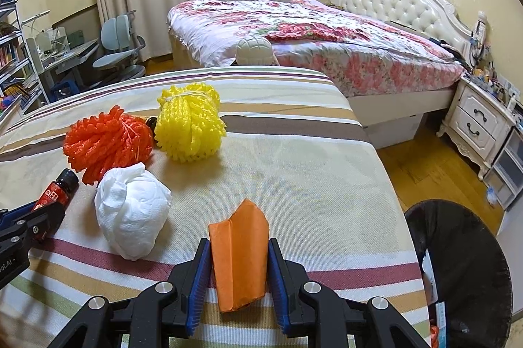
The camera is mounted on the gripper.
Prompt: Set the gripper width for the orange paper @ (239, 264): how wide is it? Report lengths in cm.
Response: Around 2.7 cm across.

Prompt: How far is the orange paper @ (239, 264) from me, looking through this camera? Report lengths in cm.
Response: It's 10.4 cm away.

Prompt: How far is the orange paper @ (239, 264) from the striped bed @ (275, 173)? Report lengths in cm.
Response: About 8.3 cm.

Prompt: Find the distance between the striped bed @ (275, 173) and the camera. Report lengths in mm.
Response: It's roughly 166 mm from the lens.

